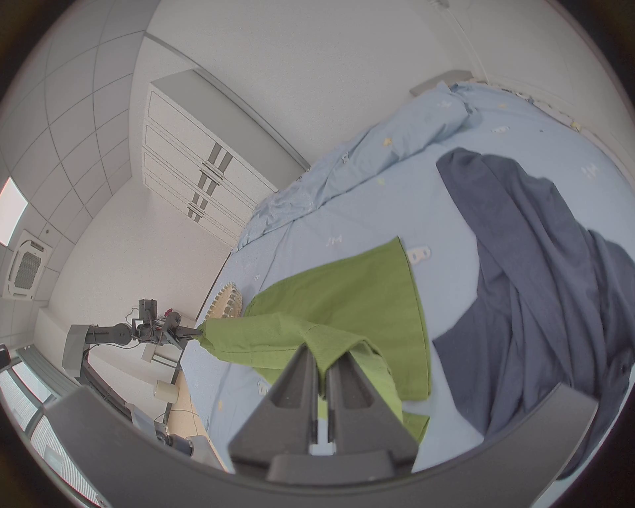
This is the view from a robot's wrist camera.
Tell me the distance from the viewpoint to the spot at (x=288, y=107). 1.20 metres
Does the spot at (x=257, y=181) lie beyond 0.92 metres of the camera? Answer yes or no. Yes
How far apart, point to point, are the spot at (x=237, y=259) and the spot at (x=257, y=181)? 0.70 metres
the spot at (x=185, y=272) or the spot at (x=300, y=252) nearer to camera The spot at (x=300, y=252)
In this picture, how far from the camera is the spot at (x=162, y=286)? 2.25 metres
